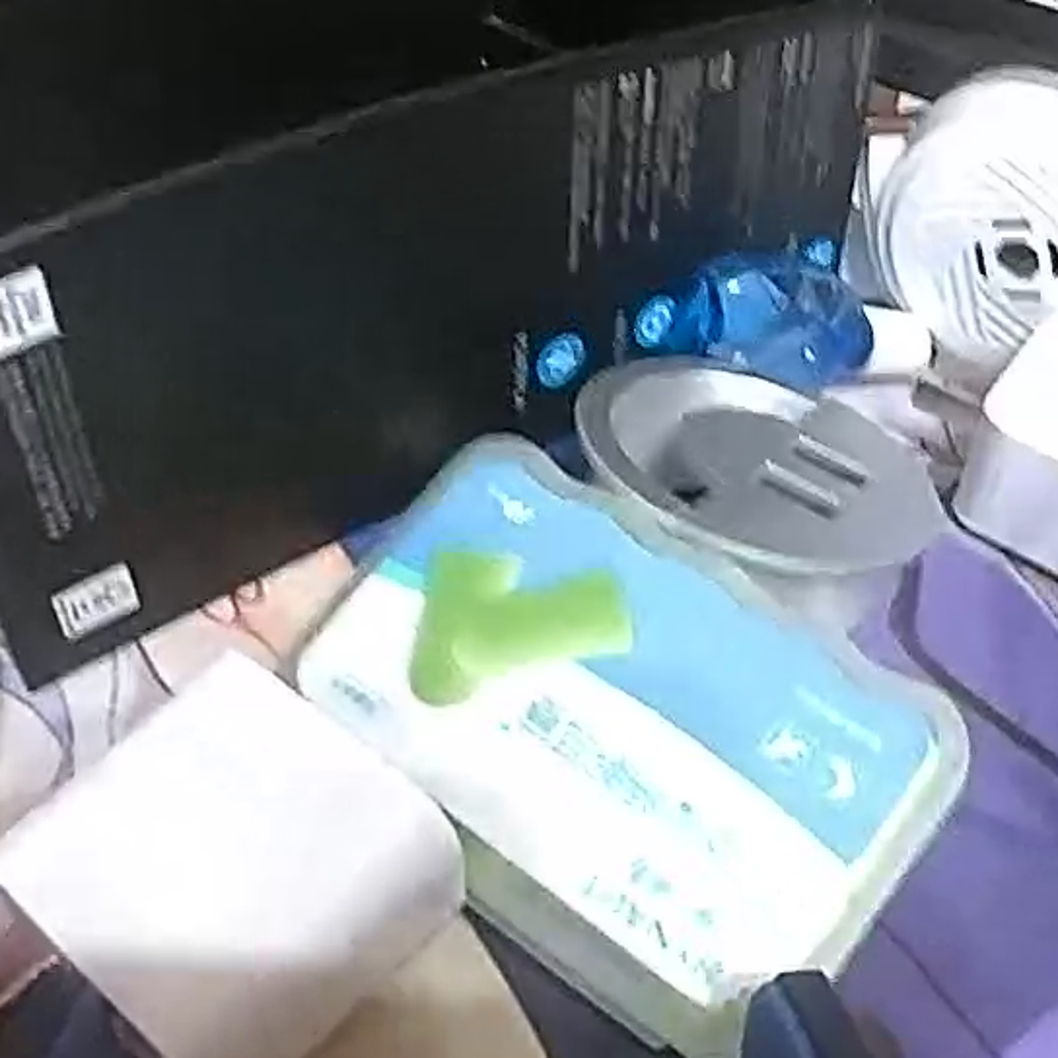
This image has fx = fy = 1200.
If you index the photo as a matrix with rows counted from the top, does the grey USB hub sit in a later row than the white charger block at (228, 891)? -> No
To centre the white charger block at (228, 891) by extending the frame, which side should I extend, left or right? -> Left
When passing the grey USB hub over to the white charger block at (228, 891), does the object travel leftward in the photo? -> Yes
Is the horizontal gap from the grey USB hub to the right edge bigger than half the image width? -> No
